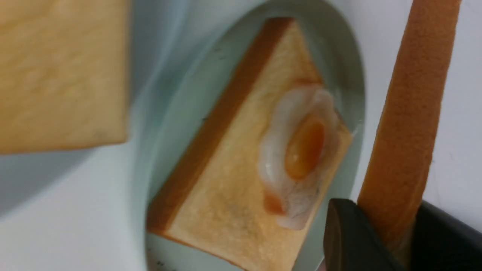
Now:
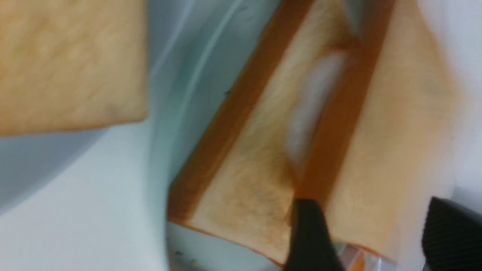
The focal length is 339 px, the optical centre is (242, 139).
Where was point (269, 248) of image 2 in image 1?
[244, 260]
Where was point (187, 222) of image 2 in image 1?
[166, 232]
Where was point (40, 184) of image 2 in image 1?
[39, 196]
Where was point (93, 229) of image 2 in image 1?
[83, 238]
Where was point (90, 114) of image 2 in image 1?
[82, 137]
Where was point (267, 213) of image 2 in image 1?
[241, 227]
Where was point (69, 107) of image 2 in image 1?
[66, 131]
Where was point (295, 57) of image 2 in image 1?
[263, 89]
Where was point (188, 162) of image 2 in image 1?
[168, 180]
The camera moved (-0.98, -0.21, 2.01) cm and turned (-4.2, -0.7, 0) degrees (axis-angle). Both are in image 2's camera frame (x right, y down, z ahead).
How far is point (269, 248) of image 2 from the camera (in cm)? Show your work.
Same point in image 1: (244, 260)
Lens distortion: small
Without the rotation = (244, 260) rotated by (4.2, 0.7, 0) degrees = (248, 233)
Shift in x = 248 - 269 = -21 px
Pixels from centre = 248 - 242 = 6 px
Depth = (focal length · move right - pixels from centre · move ahead) / shift = (339 · (-0.98) - 6 · 2.01) / (-21) = (-332.22 - 12.06) / (-21) = -344.28 / (-21) = 16.4 cm
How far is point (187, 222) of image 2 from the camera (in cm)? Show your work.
Same point in image 1: (166, 232)
Lens distortion: small
Without the rotation = (166, 232) rotated by (4.2, 0.7, 0) degrees = (172, 206)
Shift in y = 206 - 222 = -16 px
Pixels from centre = 206 - 139 = 67 px
Depth = (focal length · move down - pixels from centre · move ahead) / shift = (339 · (-0.21) - 67 · 2.01) / (-16) = (-71.19 - 134.67) / (-16) = -205.86 / (-16) = 12.9 cm
